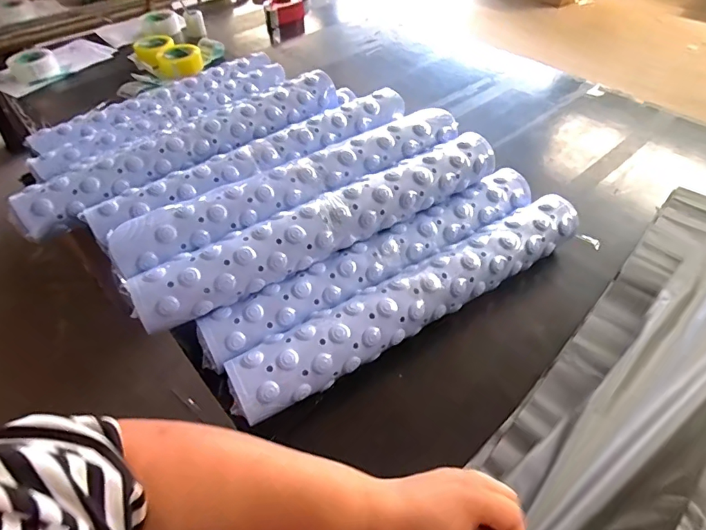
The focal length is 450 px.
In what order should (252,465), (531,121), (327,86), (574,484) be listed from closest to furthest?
(252,465) → (574,484) → (327,86) → (531,121)

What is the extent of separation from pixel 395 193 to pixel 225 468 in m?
0.488

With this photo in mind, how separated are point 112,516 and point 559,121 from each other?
118.6cm

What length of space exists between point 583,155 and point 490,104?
0.282m

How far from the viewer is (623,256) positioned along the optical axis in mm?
802

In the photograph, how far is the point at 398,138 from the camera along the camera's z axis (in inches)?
30.91

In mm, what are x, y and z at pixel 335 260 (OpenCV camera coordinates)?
(-28, -7, 695)

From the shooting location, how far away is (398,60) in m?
1.356

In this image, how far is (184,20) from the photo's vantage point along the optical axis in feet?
5.036

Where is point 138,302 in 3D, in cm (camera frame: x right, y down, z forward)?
(-27.0, 4.7, 56.0)

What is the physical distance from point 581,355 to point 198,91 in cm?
99.4

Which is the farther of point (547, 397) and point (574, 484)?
point (547, 397)

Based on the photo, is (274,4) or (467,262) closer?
(467,262)

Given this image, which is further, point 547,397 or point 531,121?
point 531,121

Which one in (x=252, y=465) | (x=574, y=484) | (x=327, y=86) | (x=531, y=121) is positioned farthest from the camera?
(x=531, y=121)

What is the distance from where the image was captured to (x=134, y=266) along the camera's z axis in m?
0.608

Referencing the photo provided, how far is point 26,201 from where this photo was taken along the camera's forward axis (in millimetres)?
682

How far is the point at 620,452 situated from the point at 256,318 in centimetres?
43.8

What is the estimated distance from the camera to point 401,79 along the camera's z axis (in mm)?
1244

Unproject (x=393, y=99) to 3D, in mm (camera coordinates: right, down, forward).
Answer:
(81, -331, 909)

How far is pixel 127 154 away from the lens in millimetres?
762

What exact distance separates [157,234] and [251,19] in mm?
1356

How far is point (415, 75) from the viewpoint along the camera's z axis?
127.3 centimetres
